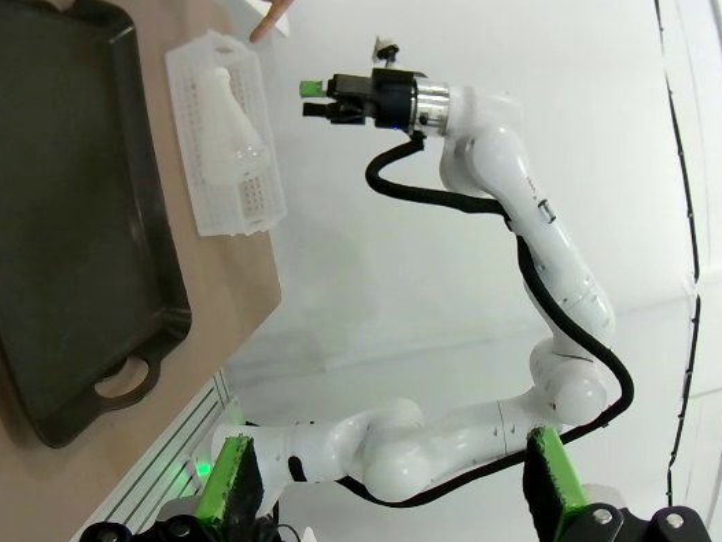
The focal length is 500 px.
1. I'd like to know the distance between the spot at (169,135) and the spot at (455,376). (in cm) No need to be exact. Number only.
131
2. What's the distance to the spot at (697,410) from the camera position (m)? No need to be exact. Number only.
1.53
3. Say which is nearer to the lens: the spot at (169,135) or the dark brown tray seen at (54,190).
dark brown tray seen at (54,190)
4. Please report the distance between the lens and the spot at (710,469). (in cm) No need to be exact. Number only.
160
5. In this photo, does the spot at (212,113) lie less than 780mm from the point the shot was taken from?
Yes
